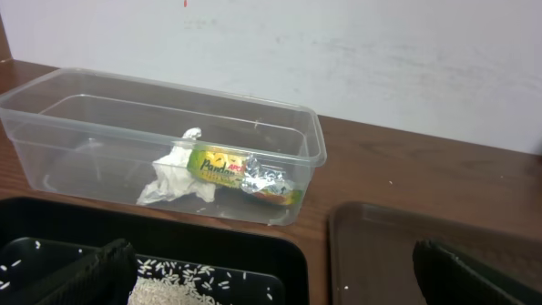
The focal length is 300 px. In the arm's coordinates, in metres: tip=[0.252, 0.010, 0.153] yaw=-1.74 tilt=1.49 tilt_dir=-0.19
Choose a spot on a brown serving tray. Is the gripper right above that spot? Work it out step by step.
Brown serving tray: at (375, 231)
Going straight down, the gripper lands: below the image
Gap right in the image ≈ 0.155 m
Gap up in the image ≈ 0.187 m
Image right, in the arm's axes = (cos(yaw), sin(yaw)) = (cos(-1.74), sin(-1.74)) = (-0.168, -0.986)
Image up, in the arm's axes = (-sin(yaw), cos(yaw)) = (0.986, -0.168)
Move = gap right × image right + gap up × image up = 0.155 × (-0.168, -0.986) + 0.187 × (0.986, -0.168) = (0.158, -0.184) m
Target = tip + move = (0.252, 0.010) + (0.158, -0.184) = (0.410, -0.174) m
Length of the move = √(0.158² + (-0.184)²) = 0.243 m
Lined up (within 0.02 m)? 0.243 ≥ 0.02, so no
